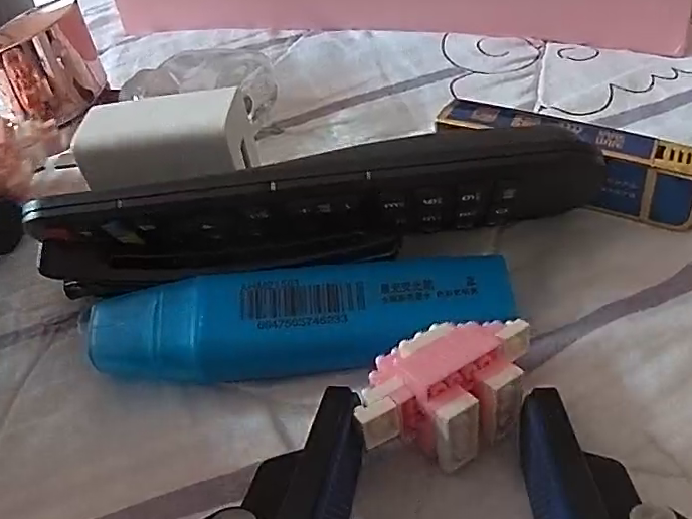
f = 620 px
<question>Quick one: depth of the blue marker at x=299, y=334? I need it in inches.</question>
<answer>5.3 in</answer>
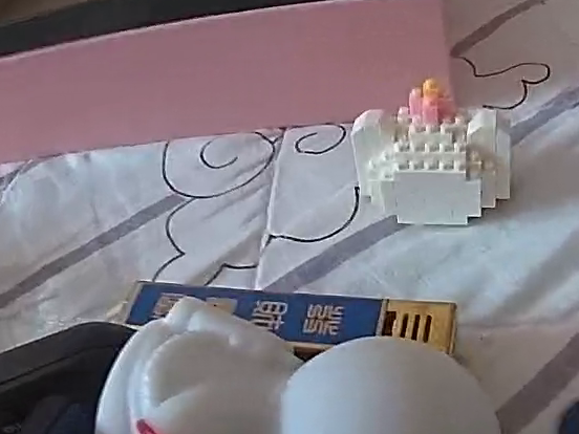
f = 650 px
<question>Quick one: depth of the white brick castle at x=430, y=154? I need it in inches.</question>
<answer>6.6 in</answer>
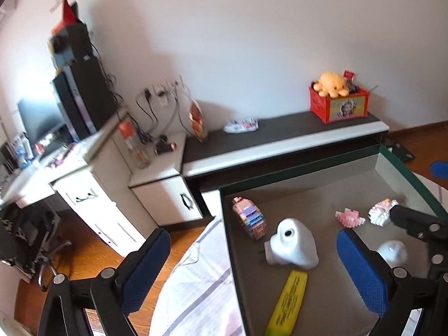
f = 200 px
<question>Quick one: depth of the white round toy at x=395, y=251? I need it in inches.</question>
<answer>6.6 in</answer>
